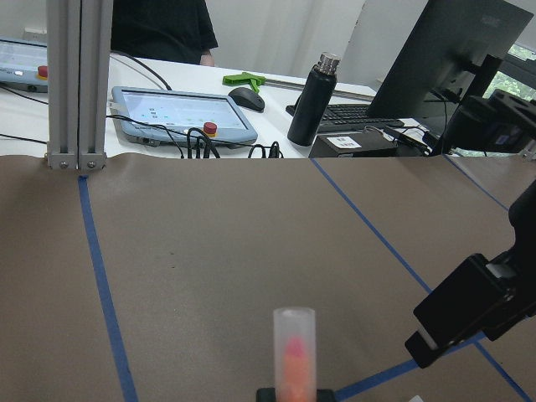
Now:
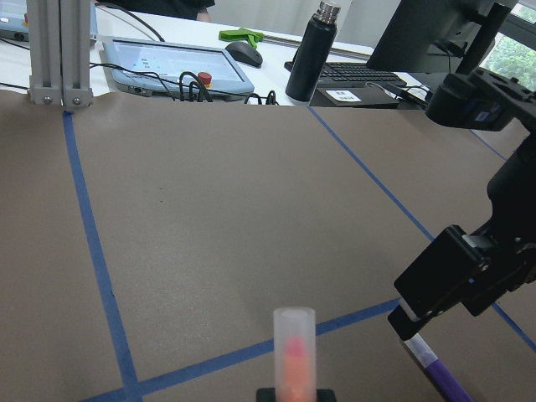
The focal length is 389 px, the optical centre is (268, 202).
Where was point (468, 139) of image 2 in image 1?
[465, 185]
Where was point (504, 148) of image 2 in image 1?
[503, 194]
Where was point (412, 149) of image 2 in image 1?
[412, 199]
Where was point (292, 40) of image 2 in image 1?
[292, 83]
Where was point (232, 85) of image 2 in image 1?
[237, 133]
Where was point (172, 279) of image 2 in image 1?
[184, 350]
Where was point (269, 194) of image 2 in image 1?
[275, 254]
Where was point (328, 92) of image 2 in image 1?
[329, 139]
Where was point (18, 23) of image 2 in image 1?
[32, 75]
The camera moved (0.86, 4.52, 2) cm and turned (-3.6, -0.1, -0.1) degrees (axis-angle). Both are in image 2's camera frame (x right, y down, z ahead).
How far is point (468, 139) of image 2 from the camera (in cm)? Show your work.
Match in image 1: (465, 185)
Lens distortion: small
With the camera's turn undone = (465, 185) rotated by (3.6, 0.1, 0.1) degrees = (467, 161)
Disparity in y = 161 - 139 = 22 px
Pixels from centre = 161 - 202 = -41 px
Depth = (focal length × move down - pixels from centre × move ahead) / disparity = (389 × 4.52 - (-41) × 2) / 22 = (1758.28 - (-82)) / 22 = 1840.28 / 22 = 83.6 cm
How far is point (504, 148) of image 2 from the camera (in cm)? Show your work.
Match in image 1: (503, 194)
Lens distortion: small
With the camera's turn undone = (503, 194) rotated by (3.6, 0.1, 0.1) degrees = (505, 170)
Disparity in y = 170 - 148 = 22 px
Pixels from centre = 170 - 202 = -32 px
Depth = (focal length × move down - pixels from centre × move ahead) / disparity = (389 × 4.52 - (-32) × 2) / 22 = (1758.28 - (-64)) / 22 = 1822.28 / 22 = 82.8 cm
